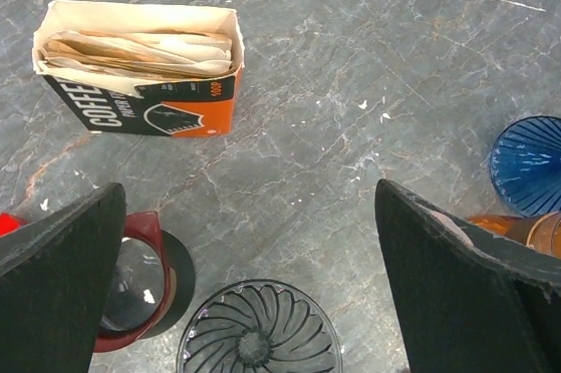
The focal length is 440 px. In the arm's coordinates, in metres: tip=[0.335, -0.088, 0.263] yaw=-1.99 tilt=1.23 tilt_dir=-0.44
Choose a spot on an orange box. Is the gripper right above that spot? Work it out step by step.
Orange box: at (117, 104)
Where the gripper would land: (236, 253)
Error right in the picture ≈ -0.093 m
Error up in the picture ≈ 0.105 m
Picture right, in the arm's axes = (cos(yaw), sin(yaw)) = (cos(-1.99), sin(-1.99)) = (-0.407, -0.913)
Picture up, in the arm's axes = (-sin(yaw), cos(yaw)) = (0.913, -0.407)
Move = error right * picture right + error up * picture up = -0.093 * (-0.407, -0.913) + 0.105 * (0.913, -0.407) = (0.134, 0.042) m
Target = tip + move = (0.335, -0.088) + (0.134, 0.042) = (0.469, -0.046) m
Length of the move = sqrt(0.134^2 + 0.042^2) = 0.140 m
Lined up (within 0.02 m)? 0.140 >= 0.02, so no
